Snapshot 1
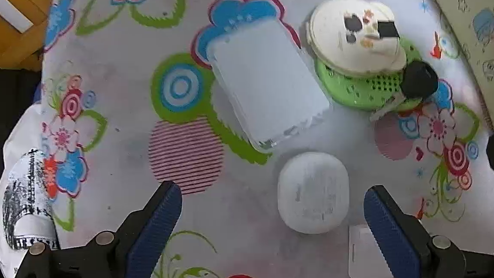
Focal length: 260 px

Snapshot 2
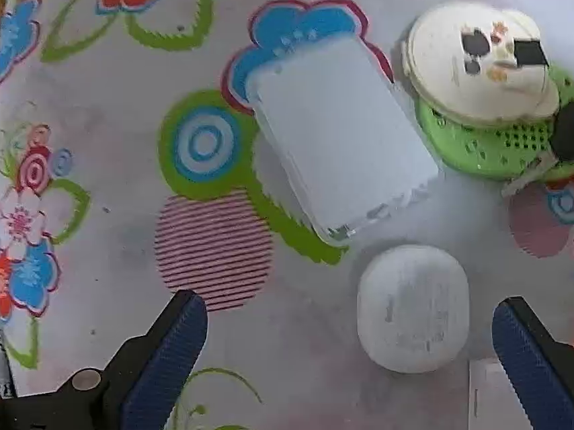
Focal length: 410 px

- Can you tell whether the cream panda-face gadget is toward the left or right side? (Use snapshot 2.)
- Right
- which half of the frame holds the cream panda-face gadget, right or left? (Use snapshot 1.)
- Right
